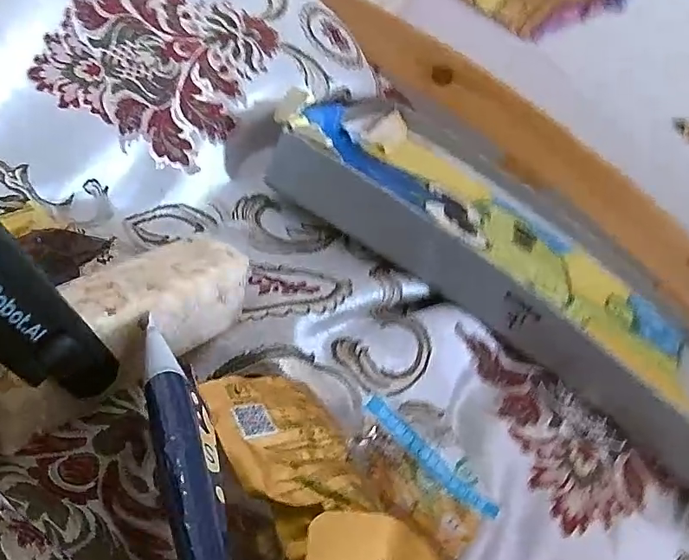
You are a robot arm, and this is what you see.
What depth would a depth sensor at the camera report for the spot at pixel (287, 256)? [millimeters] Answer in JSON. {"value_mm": 360}
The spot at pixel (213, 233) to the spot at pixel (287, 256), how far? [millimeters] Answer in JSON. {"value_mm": 43}
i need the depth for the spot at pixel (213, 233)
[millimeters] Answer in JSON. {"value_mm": 355}
